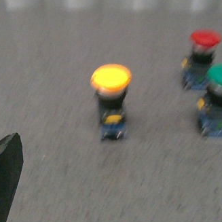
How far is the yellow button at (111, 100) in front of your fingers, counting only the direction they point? around 14.5cm
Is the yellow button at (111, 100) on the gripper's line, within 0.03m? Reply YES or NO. NO
